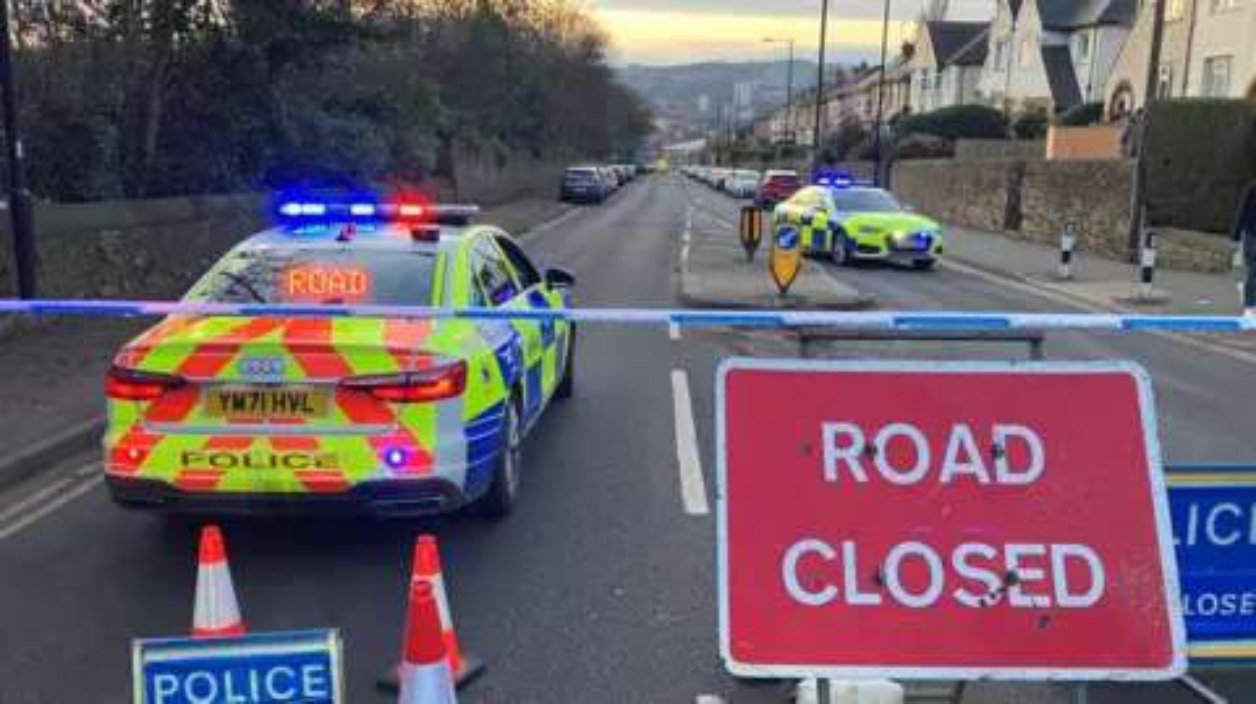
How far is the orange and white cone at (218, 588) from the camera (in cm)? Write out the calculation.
Endpoints: (218, 527), (217, 637)
Physical size ≈ 35.7 cm
Apparent size = √((218 - 217)² + (637 - 527)²) = 110 px
Focal length ≈ 1080 px
Distance from the camera = focal length × physical size / apparent size = 1080 × 35.7 / 110 = 350.5 cm
